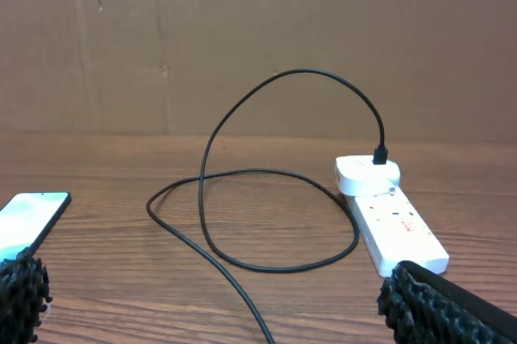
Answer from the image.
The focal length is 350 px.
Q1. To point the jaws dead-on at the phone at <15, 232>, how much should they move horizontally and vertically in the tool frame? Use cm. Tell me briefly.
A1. Shift 23.4cm to the left and 17.3cm down.

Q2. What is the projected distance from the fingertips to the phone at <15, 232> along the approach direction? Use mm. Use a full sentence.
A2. The approach-axis offset between the TCP and the phone at <15, 232> is 240mm.

